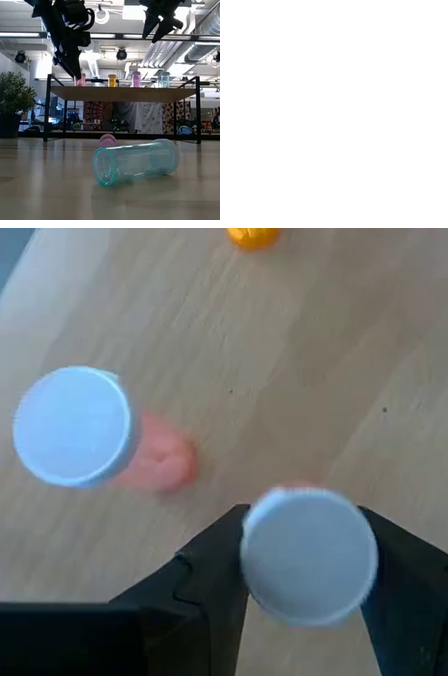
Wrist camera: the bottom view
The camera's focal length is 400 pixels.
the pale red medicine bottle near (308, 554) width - 3 cm.
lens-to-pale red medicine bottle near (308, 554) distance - 8 cm.
